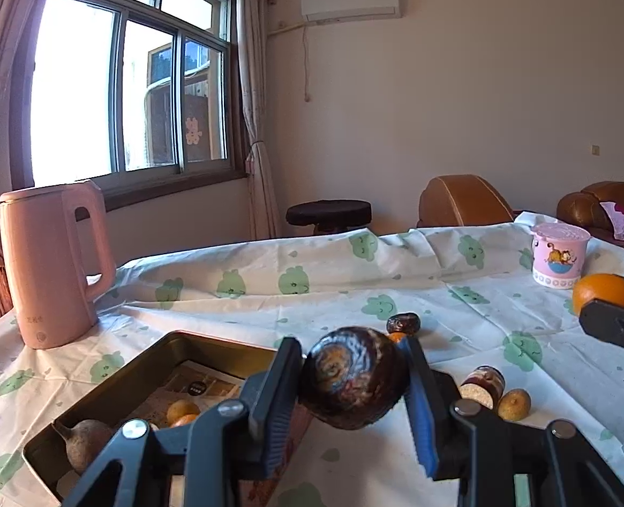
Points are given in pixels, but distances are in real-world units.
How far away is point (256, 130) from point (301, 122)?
1.391ft

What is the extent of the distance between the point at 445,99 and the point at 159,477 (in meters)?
2.692

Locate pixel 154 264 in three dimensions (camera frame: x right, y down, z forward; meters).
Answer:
(-0.256, 0.016, 0.488)

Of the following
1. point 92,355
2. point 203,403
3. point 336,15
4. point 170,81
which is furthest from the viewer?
point 336,15

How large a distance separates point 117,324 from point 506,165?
105.30 inches

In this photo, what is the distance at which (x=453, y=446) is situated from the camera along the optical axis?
0.209 ft

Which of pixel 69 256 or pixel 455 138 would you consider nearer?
pixel 69 256

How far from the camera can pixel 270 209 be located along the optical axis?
2.490 metres

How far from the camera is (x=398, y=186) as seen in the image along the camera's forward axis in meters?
2.483

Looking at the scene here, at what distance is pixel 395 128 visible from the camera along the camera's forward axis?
2364mm

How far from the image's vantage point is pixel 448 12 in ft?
6.404

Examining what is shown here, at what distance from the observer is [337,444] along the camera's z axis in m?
0.203

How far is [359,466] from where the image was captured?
0.181 meters

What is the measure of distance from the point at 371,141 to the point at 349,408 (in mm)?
2567

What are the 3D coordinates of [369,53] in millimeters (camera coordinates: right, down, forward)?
(413, -1602, 2240)

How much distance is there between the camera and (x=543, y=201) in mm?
2179

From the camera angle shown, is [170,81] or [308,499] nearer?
[308,499]

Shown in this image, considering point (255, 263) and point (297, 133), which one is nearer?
point (255, 263)

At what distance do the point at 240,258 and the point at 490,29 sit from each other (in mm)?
2764

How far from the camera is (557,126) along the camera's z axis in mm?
1968

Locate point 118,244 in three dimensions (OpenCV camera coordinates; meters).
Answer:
(-0.861, -0.043, 1.271)

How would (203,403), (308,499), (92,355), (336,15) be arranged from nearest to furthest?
(308,499), (203,403), (92,355), (336,15)

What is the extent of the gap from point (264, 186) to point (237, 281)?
204.2cm
